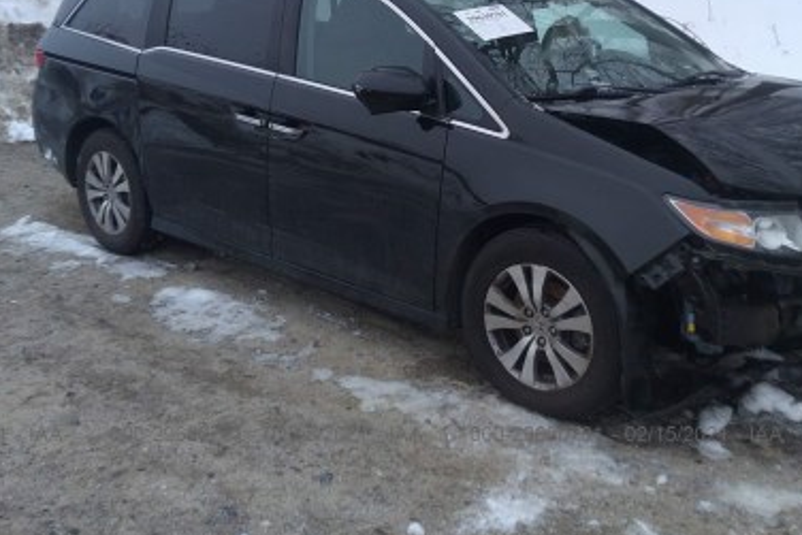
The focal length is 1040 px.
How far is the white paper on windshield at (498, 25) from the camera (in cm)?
449.6
